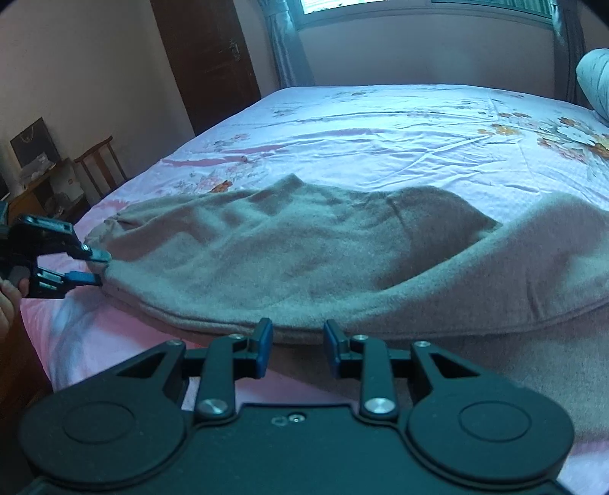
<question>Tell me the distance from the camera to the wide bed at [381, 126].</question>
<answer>0.54 metres</answer>
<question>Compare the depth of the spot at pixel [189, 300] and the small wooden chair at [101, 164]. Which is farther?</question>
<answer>the small wooden chair at [101, 164]</answer>
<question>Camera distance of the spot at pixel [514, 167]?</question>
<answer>0.32 metres</answer>
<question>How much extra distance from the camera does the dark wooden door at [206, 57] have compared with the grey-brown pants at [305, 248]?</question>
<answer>1.45 metres</answer>
